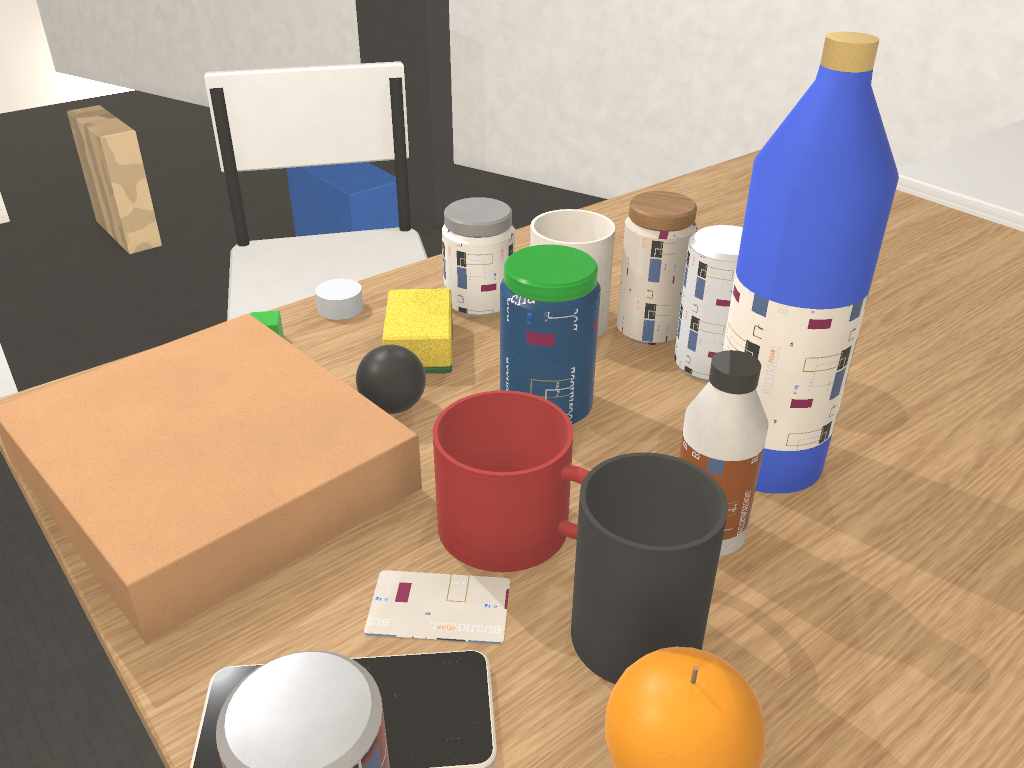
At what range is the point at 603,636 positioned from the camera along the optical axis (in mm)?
501

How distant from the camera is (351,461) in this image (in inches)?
23.76

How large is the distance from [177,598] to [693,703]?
0.312m

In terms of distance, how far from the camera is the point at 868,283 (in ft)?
1.892

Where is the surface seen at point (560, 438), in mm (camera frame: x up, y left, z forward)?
(-37, -33, 606)

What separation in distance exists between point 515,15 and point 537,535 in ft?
10.314

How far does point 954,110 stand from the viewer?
2.728m

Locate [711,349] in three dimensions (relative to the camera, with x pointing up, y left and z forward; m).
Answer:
(0.029, -0.169, 0.756)

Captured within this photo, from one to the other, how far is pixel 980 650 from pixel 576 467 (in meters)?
0.266

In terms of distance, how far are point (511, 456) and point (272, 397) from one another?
18.4 cm

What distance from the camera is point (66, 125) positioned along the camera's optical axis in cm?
422.3

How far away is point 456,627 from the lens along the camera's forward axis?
54.9cm

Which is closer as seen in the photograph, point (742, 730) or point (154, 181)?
point (742, 730)

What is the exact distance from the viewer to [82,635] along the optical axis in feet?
5.600

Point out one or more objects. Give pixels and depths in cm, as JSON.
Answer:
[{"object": "box", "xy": [205, 466], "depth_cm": 59.8}, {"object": "ball", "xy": [391, 378], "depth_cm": 69.9}]

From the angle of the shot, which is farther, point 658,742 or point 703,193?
point 703,193

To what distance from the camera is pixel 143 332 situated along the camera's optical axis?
2.645m

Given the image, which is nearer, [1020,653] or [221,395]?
[1020,653]
